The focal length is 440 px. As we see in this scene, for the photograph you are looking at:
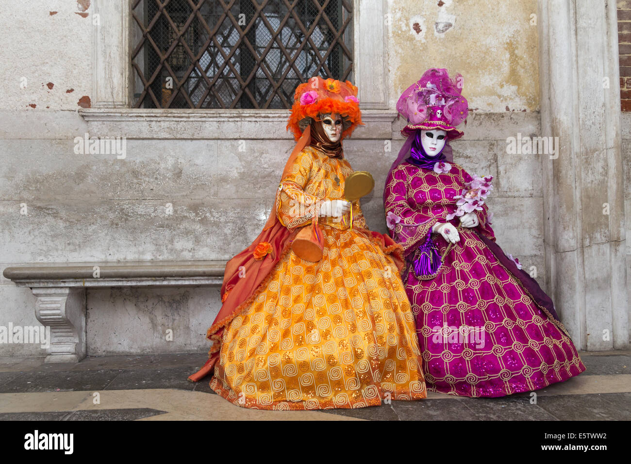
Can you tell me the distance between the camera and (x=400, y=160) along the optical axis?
345 centimetres

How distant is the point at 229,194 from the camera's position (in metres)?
3.91

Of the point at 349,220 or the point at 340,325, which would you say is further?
the point at 349,220

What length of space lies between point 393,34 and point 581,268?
266 centimetres

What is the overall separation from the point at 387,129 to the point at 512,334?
210 cm

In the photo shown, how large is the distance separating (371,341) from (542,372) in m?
1.04

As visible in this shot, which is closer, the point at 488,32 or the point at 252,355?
the point at 252,355

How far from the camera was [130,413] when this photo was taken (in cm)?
244

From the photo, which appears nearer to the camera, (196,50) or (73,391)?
(73,391)

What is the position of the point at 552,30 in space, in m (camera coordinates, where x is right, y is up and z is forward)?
(2.12, 1.80, 3.94)

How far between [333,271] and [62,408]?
1781 millimetres

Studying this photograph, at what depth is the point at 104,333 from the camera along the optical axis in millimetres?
3756

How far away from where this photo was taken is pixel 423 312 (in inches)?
113

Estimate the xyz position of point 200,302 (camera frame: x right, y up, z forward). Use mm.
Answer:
(-995, -612, 3820)

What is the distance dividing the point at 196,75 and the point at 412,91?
6.84ft

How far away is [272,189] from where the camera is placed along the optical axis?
13.0ft

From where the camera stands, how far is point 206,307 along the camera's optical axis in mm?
3826

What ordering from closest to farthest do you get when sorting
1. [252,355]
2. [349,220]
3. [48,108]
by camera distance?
[252,355] < [349,220] < [48,108]

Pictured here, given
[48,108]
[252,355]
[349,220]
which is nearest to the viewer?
[252,355]

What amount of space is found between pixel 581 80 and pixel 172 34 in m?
3.71

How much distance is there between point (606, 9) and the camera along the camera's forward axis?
3850 millimetres

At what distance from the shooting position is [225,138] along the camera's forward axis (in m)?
3.91

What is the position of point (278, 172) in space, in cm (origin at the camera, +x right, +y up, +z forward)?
(-33, 54, 394)
